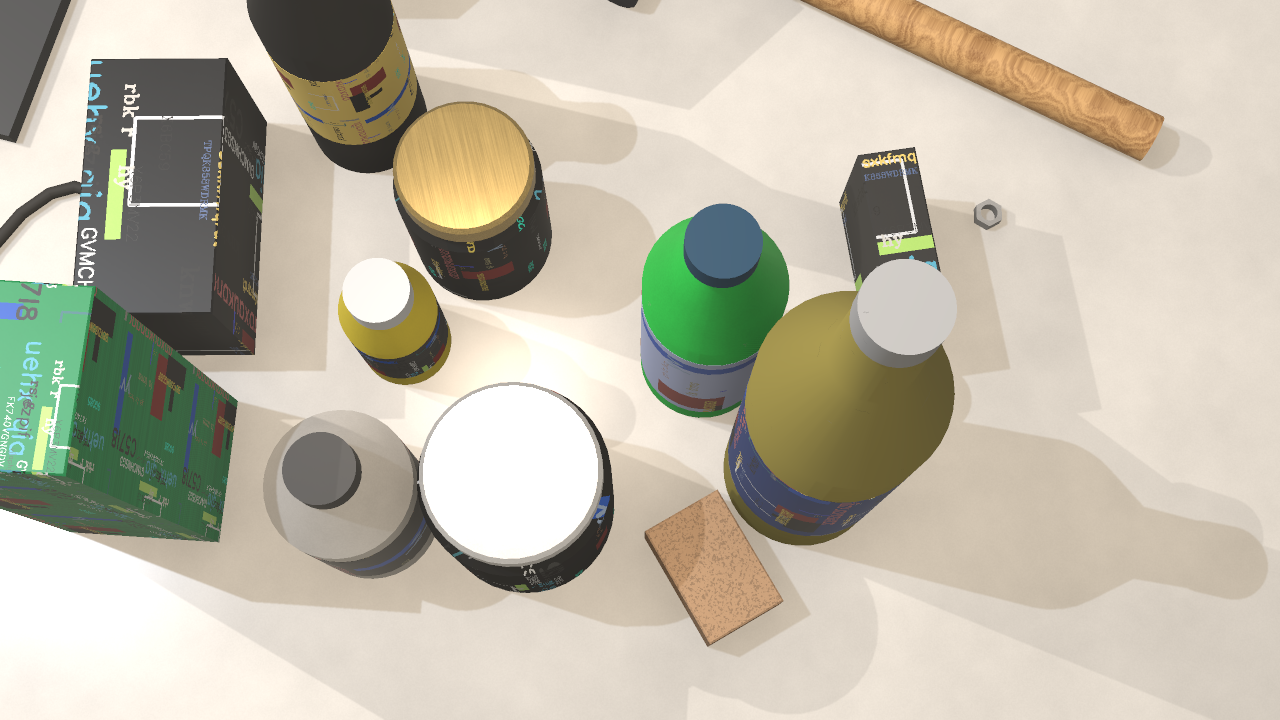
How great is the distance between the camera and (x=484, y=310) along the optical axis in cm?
76.5

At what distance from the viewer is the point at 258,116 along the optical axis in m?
0.770

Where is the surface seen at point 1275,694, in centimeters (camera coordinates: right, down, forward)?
(30.4, 16.0, 72.3)

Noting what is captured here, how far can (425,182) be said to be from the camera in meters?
0.669

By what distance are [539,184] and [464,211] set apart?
42 mm

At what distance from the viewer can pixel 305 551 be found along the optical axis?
0.644 metres

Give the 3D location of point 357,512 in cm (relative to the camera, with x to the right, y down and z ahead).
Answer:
(-11.8, 6.4, 63.0)

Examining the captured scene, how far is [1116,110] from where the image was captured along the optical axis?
0.764 m

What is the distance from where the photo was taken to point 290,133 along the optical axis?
787 mm

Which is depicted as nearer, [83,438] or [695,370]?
[83,438]

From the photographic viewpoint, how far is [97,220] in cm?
69.2

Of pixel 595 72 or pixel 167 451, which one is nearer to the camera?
pixel 167 451

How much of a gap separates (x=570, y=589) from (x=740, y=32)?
0.305 metres

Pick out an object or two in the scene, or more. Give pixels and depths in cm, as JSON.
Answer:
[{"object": "jar", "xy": [517, 486], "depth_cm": 63.1}, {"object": "bottle", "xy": [843, 404], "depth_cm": 51.9}]

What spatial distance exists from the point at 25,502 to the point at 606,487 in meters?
0.241

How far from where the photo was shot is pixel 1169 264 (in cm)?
77.2

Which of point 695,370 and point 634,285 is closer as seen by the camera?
point 695,370

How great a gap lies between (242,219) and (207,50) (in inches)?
4.65
